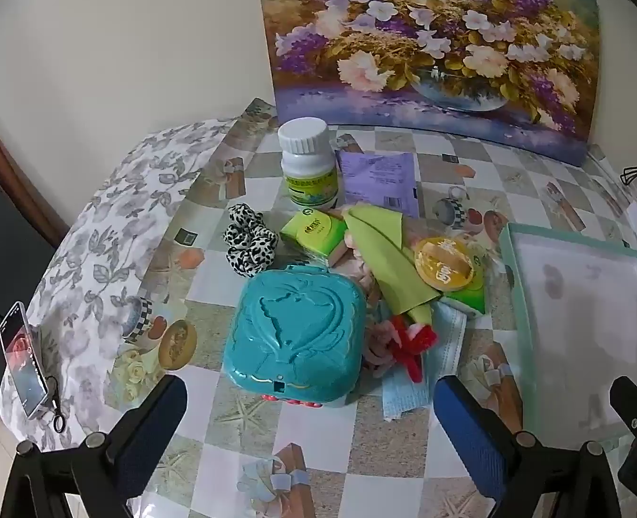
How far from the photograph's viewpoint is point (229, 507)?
0.164 meters

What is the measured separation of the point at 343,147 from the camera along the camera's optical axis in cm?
42.4

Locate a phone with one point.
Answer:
(23, 360)

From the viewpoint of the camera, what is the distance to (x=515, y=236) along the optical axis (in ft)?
0.910

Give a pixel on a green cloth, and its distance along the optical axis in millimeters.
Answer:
[381,258], 229 millimeters

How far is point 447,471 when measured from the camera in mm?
167

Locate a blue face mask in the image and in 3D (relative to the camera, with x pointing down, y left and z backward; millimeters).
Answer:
(442, 352), at (72, -101, -210)

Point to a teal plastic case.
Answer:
[295, 335]

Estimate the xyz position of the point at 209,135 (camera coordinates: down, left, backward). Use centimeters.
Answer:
(-25.4, 21.3, -51.8)

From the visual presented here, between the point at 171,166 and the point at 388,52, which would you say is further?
the point at 171,166

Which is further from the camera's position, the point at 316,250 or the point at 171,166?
the point at 171,166

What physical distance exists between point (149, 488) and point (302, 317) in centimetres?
22.5

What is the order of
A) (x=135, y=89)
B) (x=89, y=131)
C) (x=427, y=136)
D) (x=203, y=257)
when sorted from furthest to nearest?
1. (x=89, y=131)
2. (x=135, y=89)
3. (x=427, y=136)
4. (x=203, y=257)

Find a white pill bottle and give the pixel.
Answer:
(307,164)

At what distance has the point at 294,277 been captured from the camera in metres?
0.188

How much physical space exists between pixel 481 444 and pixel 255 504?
0.658 ft

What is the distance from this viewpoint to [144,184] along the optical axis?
0.454m

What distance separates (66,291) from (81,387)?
179 millimetres

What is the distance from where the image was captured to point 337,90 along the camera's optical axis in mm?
430

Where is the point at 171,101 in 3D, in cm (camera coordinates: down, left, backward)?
(-38.1, 33.5, -54.9)

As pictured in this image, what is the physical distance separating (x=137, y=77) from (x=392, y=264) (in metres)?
0.716

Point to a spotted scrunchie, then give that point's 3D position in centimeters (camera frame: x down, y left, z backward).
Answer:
[247, 243], at (-1.6, 7.3, -29.4)

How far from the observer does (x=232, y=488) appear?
175mm
